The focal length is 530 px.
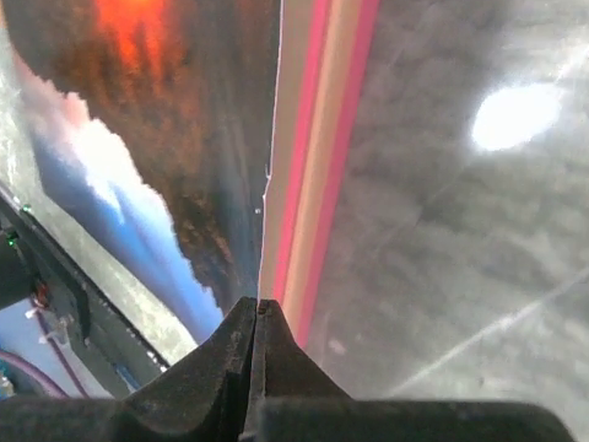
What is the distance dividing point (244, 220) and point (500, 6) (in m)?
0.127

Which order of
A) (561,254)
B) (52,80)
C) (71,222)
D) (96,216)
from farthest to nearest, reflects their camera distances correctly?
1. (71,222)
2. (96,216)
3. (52,80)
4. (561,254)

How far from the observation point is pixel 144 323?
1.181ft

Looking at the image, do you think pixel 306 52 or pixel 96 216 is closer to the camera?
pixel 306 52

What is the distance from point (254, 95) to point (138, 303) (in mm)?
215

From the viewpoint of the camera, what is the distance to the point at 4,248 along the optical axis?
45.7cm

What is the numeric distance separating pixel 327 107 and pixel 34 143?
288 mm

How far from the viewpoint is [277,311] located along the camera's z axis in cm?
12.9

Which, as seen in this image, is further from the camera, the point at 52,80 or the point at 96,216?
the point at 96,216

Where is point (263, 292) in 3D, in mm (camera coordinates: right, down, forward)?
(-14, 31, 231)

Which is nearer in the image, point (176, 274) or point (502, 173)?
point (502, 173)

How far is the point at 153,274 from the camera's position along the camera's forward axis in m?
0.312

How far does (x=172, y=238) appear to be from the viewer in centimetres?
27.5

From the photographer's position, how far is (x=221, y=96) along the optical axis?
200 millimetres

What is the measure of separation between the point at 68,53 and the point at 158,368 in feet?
0.706

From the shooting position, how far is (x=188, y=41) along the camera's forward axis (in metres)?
0.202

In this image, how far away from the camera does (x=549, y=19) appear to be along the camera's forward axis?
11.8 cm

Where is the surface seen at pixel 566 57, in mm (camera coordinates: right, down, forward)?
(59, -36, 119)

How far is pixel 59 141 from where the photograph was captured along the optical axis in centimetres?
33.7

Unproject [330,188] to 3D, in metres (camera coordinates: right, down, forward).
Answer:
(0.012, -0.011, 0.184)

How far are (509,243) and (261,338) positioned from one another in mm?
76

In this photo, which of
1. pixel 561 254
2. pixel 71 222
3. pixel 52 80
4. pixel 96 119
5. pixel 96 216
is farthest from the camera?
pixel 71 222

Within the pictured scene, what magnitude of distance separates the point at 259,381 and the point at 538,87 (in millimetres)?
92
